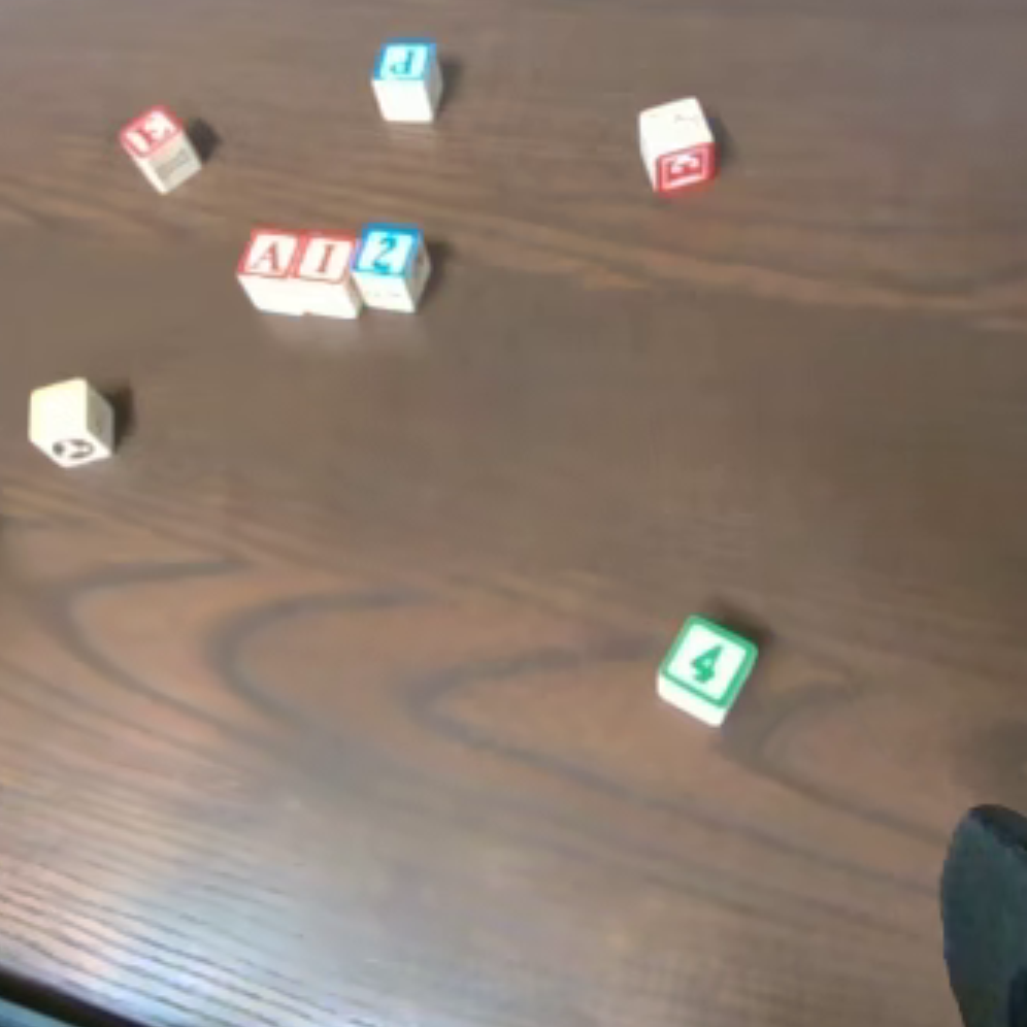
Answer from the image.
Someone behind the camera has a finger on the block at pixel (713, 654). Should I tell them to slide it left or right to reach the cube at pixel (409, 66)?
left
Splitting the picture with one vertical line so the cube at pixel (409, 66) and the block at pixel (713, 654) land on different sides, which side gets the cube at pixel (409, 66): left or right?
left
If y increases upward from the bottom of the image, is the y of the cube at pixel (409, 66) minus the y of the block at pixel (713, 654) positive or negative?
positive
